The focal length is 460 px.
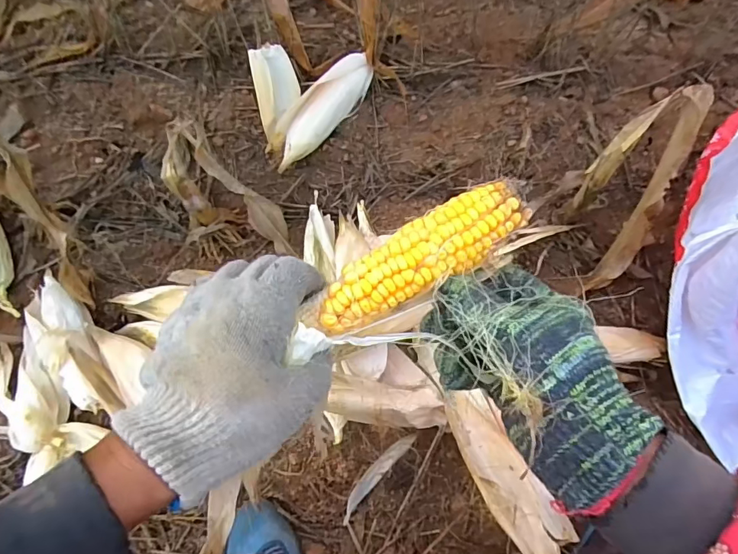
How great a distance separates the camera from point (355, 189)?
0.81m

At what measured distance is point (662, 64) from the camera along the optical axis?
2.944 ft

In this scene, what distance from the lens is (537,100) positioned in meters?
0.88

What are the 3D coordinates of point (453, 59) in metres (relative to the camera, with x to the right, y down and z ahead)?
(0.172, -0.440, 0.922)

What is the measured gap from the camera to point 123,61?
3.038 feet

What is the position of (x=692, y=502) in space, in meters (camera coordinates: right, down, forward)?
(0.142, 0.099, 0.201)

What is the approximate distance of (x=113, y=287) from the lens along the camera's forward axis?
77.9cm

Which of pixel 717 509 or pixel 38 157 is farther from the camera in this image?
pixel 38 157

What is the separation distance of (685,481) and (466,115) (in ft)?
2.54

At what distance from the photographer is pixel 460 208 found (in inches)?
10.46

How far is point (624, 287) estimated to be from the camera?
0.76 metres

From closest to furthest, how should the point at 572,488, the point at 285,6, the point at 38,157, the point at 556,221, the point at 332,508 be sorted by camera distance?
the point at 572,488, the point at 332,508, the point at 556,221, the point at 38,157, the point at 285,6

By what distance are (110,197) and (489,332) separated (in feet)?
2.69

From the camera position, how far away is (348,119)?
0.86m

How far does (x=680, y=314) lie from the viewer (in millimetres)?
598

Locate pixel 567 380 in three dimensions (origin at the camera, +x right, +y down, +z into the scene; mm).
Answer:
(99, 52, 226)

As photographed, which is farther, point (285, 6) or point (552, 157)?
point (285, 6)

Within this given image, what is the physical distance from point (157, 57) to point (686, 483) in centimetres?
106.5

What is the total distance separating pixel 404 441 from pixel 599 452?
46.3 cm

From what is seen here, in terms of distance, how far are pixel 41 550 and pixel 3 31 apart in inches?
47.98

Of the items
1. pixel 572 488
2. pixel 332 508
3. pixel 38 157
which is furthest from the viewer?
pixel 38 157

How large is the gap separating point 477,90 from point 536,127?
5.72 inches

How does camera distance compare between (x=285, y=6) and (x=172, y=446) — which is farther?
(x=285, y=6)
